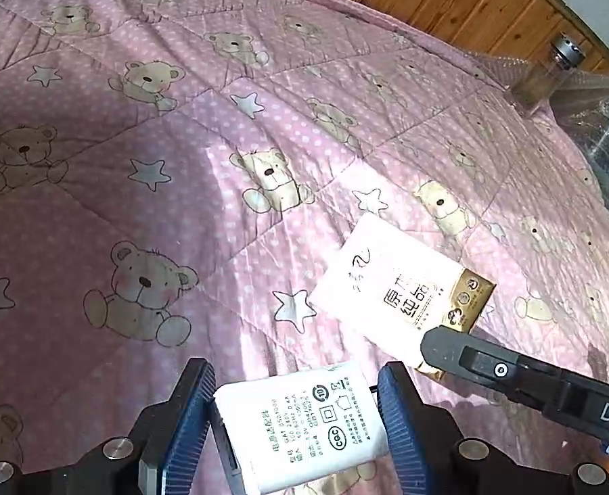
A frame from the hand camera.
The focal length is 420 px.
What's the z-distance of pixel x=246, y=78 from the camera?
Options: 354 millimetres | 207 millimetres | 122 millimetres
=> 354 millimetres
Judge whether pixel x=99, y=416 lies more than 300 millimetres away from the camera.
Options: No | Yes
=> No
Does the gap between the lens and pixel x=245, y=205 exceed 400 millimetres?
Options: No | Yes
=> No
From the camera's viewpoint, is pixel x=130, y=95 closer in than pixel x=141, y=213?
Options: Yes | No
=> No
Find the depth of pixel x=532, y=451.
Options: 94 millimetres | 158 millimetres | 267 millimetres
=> 267 millimetres
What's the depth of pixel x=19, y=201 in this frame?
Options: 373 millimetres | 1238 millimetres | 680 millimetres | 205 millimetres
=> 205 millimetres
